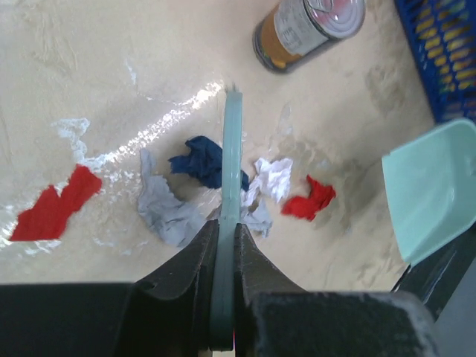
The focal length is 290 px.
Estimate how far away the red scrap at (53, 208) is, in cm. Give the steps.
True span: about 3.3 cm
Edges: (40, 194), (66, 221)
Span in the image = sqrt((66 - 40)^2 + (221 - 194)^2) = 37 px
Depth = focal length * true span / span in the image = 290 * 3.3 / 37 = 25.9 cm
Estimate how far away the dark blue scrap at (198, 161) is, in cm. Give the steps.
True span: about 4.5 cm
Edges: (193, 177), (208, 139)
Span in the image = sqrt((208 - 193)^2 + (177 - 139)^2) = 41 px
Depth = focal length * true span / span in the image = 290 * 4.5 / 41 = 31.8 cm
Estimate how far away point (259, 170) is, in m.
0.363
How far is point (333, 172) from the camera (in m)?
0.412
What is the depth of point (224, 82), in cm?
34.4
